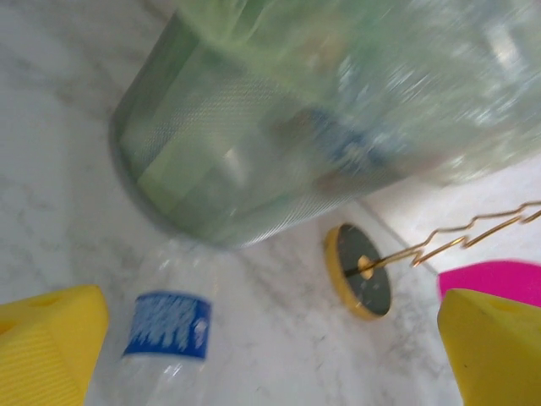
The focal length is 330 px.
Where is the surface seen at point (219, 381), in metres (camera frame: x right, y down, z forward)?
(-0.043, 0.155, 0.284)

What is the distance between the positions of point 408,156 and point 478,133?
0.127 ft

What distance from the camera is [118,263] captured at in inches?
10.50

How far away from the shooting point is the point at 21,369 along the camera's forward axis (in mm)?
66

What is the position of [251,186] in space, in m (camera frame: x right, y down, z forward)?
(-0.013, -0.011, 0.243)

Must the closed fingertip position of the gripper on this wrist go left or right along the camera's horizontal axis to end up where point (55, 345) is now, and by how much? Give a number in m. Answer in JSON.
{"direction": "left", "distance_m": 0.051}

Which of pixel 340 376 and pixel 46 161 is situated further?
pixel 340 376

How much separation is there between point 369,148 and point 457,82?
61mm

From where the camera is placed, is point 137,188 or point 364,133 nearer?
point 364,133

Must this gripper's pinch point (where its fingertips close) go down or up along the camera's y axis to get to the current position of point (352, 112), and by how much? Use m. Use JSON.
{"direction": "up", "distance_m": 0.077}

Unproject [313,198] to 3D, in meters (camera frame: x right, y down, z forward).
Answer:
(0.034, -0.002, 0.255)

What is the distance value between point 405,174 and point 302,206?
0.082 m

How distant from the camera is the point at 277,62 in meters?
0.170

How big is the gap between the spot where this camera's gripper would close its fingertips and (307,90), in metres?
0.120

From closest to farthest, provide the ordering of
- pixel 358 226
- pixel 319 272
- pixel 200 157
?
pixel 200 157 < pixel 319 272 < pixel 358 226

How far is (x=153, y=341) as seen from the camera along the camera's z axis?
0.212 metres

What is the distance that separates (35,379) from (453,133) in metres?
0.197

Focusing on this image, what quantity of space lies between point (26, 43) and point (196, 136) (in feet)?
0.663

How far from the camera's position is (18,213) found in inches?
9.09

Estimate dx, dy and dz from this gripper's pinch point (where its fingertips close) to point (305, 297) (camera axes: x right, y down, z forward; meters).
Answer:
(0.045, 0.091, 0.321)

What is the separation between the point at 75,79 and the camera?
12.37 inches

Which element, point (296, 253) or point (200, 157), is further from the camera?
point (296, 253)

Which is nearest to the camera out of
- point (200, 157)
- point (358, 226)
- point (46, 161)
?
point (200, 157)

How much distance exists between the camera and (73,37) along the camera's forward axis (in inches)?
13.13

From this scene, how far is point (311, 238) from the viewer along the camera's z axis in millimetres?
484

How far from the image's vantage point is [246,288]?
1.158 ft
